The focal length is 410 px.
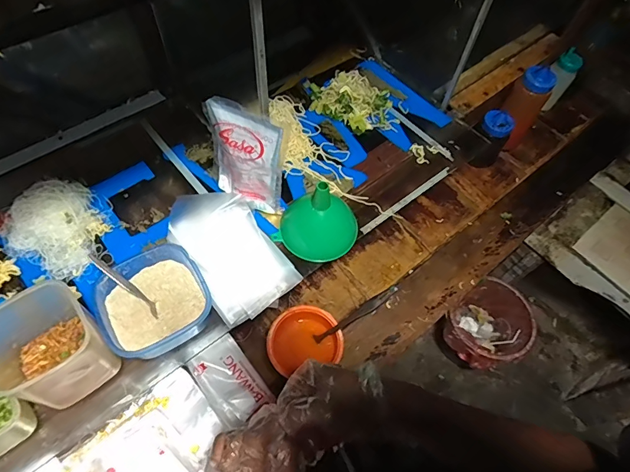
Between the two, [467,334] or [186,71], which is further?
[467,334]

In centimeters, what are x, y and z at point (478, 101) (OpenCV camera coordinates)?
(31.5, -26.2, 78.6)

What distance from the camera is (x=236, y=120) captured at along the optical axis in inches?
20.33

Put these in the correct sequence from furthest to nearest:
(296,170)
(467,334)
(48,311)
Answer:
1. (467,334)
2. (296,170)
3. (48,311)

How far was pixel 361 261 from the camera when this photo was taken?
0.738 metres

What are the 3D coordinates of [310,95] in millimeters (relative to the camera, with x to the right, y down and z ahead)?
(-8, -259, 750)

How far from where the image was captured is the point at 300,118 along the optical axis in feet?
2.372

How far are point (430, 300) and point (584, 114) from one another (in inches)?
27.27

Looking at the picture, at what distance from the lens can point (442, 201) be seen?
0.819 metres

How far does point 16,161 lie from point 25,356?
1.132 feet

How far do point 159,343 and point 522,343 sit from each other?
4.042ft

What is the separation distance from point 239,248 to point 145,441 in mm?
279

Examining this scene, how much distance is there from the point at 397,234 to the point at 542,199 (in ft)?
1.035

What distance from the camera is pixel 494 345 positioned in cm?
146.4

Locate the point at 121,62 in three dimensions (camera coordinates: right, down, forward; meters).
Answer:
(-0.327, -0.292, 0.685)

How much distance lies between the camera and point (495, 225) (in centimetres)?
79.9

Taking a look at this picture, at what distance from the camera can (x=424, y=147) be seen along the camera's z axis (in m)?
0.691

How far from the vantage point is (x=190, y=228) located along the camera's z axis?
0.560 meters

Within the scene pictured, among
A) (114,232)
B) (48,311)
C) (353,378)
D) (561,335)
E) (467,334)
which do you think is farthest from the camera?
(561,335)

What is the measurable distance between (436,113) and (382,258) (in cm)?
28.6

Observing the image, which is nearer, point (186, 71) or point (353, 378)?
point (353, 378)

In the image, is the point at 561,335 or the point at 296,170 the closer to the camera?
the point at 296,170

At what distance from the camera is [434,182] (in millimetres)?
665
